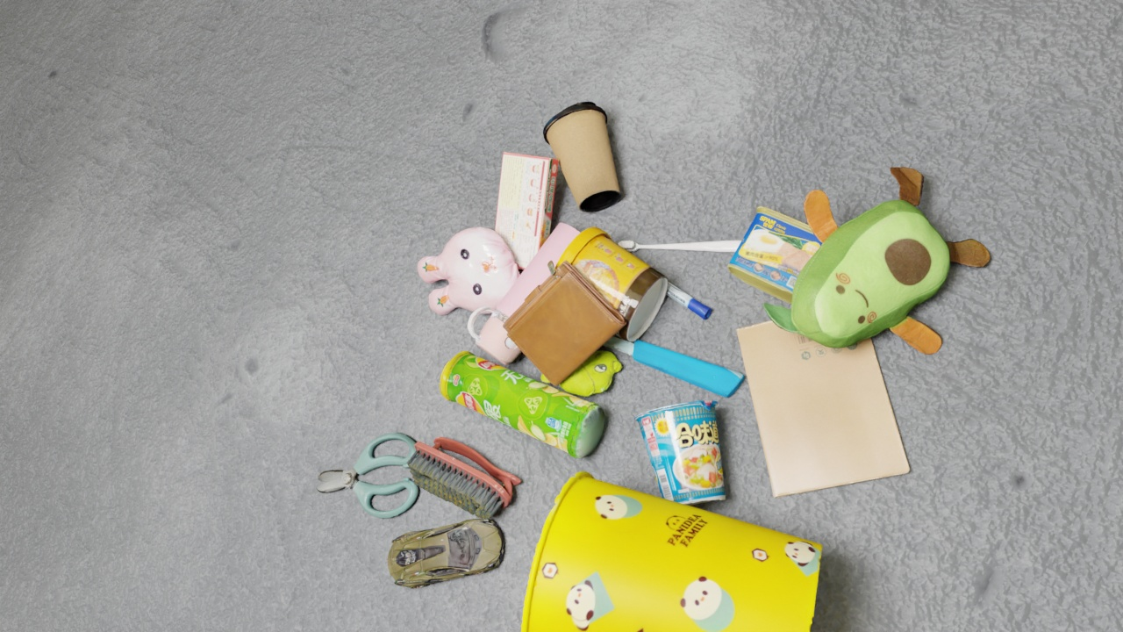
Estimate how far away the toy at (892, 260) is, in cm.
89.1
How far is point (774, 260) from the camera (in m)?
0.938
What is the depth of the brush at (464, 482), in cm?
103.7
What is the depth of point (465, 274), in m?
1.095
